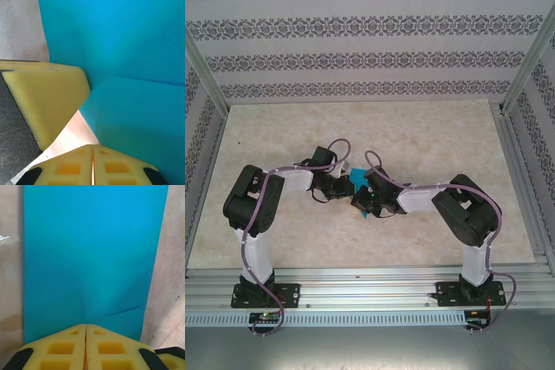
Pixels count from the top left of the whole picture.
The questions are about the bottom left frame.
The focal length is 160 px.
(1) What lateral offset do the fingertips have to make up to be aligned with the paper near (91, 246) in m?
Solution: 0.003m right
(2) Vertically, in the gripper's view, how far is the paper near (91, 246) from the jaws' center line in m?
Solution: 0.048m up
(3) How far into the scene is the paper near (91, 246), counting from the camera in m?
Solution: approx. 0.082m
